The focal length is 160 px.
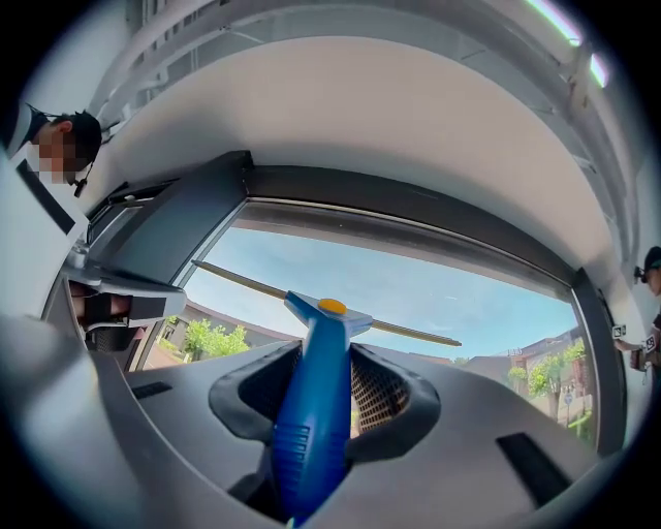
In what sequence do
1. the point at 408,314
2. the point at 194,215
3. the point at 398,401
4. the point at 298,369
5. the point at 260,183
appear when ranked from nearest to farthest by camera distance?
1. the point at 398,401
2. the point at 298,369
3. the point at 194,215
4. the point at 260,183
5. the point at 408,314

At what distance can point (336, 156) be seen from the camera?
1.020 feet

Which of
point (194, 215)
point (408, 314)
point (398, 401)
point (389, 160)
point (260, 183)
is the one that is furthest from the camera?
point (408, 314)

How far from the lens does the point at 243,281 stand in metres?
0.143

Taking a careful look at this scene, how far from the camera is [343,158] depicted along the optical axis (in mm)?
312

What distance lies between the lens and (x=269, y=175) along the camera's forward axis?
1.091 feet

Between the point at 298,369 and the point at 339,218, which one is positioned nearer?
the point at 298,369

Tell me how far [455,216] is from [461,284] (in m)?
0.262

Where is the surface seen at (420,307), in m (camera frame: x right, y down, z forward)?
(0.295, 0.124, 0.442)

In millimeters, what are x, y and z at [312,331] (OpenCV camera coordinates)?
(-10, 42, 100)

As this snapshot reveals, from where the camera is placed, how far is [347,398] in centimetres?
6.7

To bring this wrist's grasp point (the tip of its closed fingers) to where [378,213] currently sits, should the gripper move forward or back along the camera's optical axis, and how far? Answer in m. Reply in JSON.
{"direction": "forward", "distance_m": 0.252}

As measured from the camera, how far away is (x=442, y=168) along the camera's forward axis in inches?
10.58

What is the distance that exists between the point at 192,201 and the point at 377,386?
1.210ft

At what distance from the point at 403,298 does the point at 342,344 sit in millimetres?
434

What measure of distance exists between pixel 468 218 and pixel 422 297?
270 mm

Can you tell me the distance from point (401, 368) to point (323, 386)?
1.58 inches

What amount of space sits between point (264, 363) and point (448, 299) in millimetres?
572

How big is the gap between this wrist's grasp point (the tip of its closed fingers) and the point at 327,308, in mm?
26

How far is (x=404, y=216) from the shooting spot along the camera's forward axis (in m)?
0.349

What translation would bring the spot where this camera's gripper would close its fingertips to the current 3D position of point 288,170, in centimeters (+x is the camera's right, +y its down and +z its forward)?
(-8.6, -28.4, 22.1)

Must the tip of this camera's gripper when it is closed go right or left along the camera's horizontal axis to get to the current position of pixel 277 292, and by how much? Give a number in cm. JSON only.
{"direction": "left", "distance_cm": 4.1}

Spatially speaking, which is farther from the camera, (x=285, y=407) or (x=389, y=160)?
(x=389, y=160)

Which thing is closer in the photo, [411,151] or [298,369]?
[298,369]

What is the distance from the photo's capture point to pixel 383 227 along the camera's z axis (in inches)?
15.20

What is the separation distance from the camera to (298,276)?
48.6 cm

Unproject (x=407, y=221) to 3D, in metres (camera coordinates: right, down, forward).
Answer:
(0.199, -0.117, 0.355)
